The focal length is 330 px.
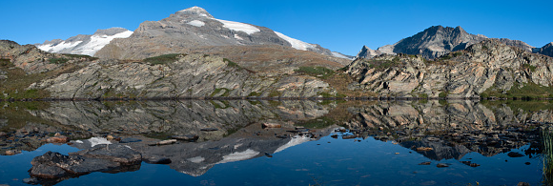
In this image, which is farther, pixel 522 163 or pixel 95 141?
pixel 95 141

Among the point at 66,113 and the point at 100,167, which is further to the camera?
the point at 66,113

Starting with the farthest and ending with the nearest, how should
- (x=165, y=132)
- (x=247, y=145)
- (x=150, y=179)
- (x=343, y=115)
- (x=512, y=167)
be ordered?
(x=343, y=115), (x=165, y=132), (x=247, y=145), (x=512, y=167), (x=150, y=179)

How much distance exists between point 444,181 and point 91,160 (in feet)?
64.8

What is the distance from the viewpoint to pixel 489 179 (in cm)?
1698

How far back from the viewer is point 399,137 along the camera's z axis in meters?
31.4

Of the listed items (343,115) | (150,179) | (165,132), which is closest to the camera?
(150,179)

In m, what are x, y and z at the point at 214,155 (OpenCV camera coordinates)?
(-4.30, 4.33, 22.52)

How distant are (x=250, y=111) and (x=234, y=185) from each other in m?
53.3

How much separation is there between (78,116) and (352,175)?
53360 millimetres

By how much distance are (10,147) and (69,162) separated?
11.3 metres

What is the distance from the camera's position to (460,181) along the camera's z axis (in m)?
16.6

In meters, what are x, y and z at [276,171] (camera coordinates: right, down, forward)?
(0.02, 4.43, 18.62)

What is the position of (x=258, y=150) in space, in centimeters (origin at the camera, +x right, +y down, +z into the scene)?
(-135, 434, 2489)

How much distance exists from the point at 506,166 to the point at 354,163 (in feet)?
29.3

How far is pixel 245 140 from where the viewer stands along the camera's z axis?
29.2 m

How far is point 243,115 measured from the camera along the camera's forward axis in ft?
187

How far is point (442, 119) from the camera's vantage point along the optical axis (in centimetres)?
5087

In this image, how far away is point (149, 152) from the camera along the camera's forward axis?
77.3 ft

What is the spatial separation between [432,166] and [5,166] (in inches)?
1002

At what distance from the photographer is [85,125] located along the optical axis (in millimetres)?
42303

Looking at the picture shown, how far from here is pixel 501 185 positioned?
52.7ft

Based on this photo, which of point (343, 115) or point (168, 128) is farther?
point (343, 115)
